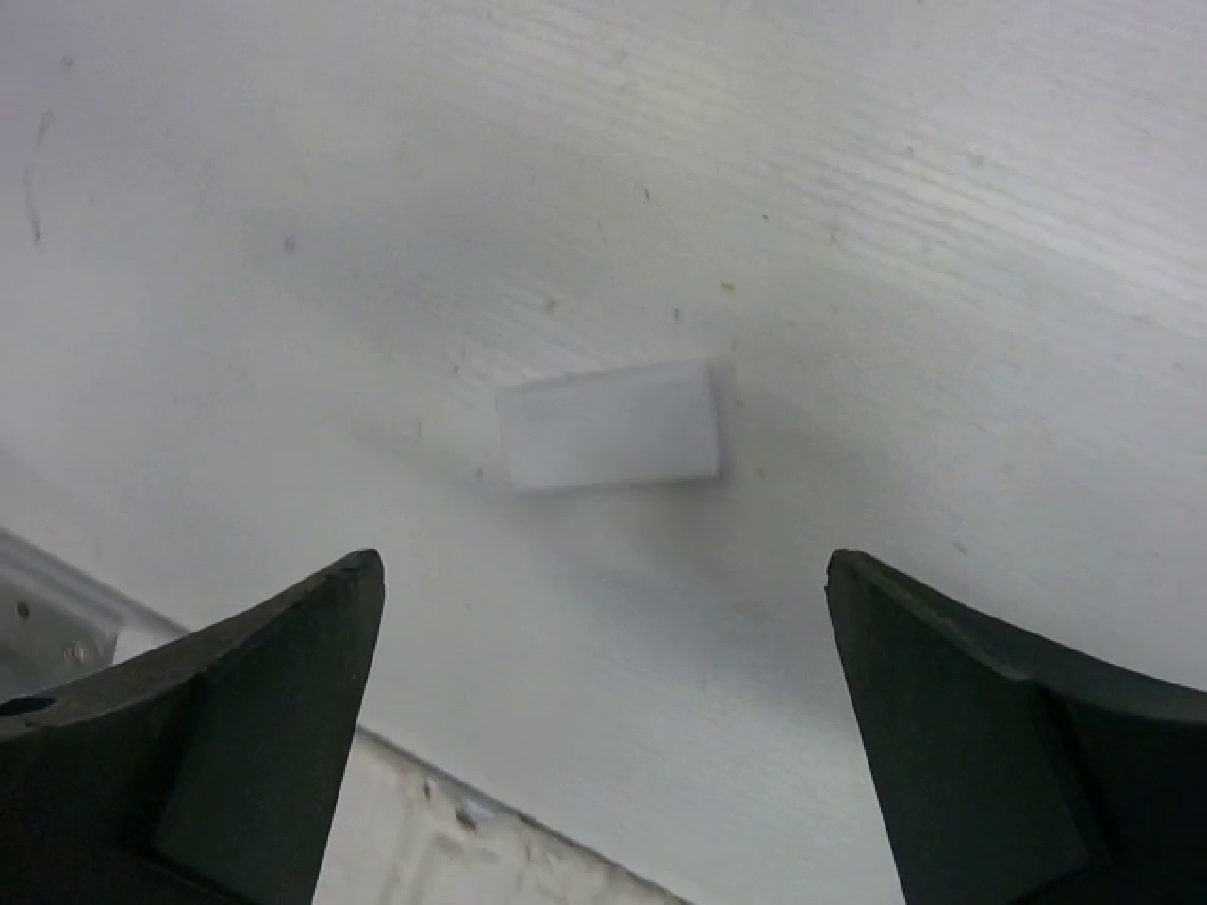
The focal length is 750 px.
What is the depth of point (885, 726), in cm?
12.1
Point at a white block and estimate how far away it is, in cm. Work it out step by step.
Location: (608, 427)
Edges: (500, 434), (720, 418)
Size in pixels = sqrt((720 - 500)^2 + (434 - 418)^2) = 221 px
Actual size ≈ 6.7 cm
Depth = focal length * actual size / size in pixels = 750 * 6.7 / 221 = 22.7 cm
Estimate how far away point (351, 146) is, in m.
0.22
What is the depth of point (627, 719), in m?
0.24
